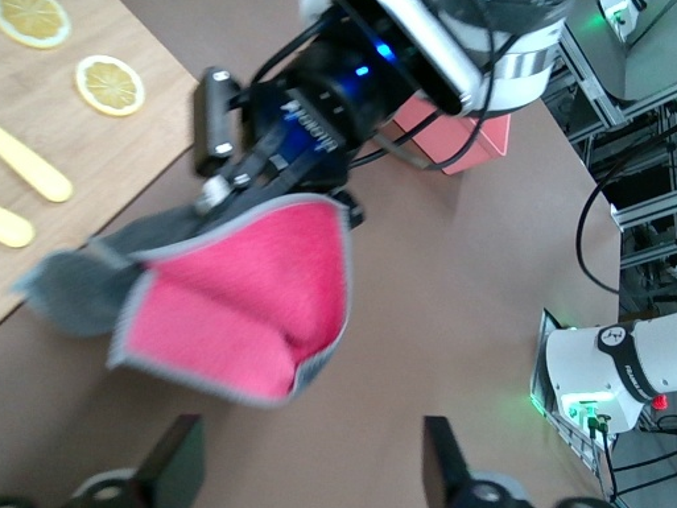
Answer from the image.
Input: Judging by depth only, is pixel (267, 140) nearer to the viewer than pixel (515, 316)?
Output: yes
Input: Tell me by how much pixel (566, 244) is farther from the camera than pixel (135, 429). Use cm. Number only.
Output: 70.5
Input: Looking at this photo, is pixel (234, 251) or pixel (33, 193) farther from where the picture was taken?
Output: pixel (33, 193)
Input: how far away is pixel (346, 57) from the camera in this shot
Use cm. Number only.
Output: 27.2
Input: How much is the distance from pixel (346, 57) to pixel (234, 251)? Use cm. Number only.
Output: 12.1
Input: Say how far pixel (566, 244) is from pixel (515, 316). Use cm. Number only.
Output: 34.4
